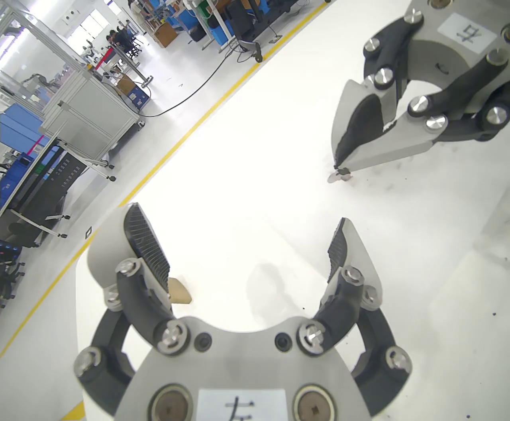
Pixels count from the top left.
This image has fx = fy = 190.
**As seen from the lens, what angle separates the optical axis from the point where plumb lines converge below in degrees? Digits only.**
36

